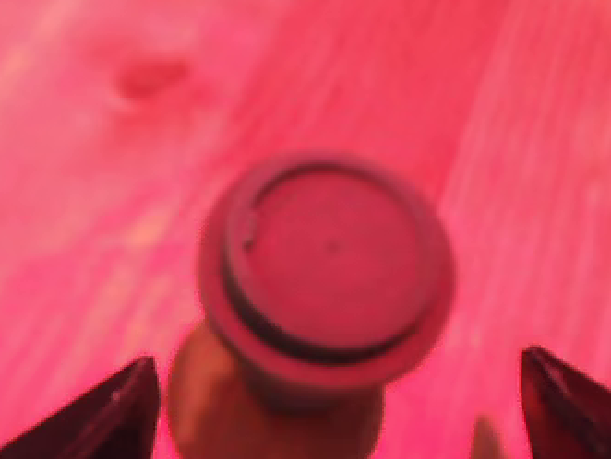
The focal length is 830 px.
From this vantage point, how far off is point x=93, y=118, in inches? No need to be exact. 6in
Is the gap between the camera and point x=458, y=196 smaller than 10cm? No
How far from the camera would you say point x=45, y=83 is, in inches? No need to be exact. 7in
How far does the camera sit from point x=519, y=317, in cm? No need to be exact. 16cm
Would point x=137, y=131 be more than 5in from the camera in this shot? Yes
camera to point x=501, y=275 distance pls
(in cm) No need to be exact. 16cm
